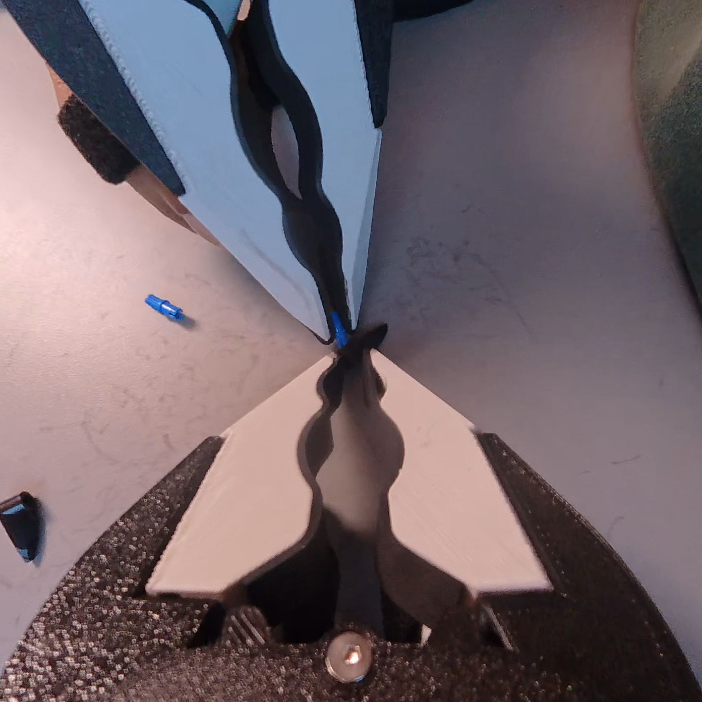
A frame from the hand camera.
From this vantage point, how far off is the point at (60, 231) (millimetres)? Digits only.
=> 179
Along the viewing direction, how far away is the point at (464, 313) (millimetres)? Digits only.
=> 162
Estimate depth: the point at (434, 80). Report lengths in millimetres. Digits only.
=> 202
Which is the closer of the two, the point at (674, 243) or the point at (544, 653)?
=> point at (544, 653)
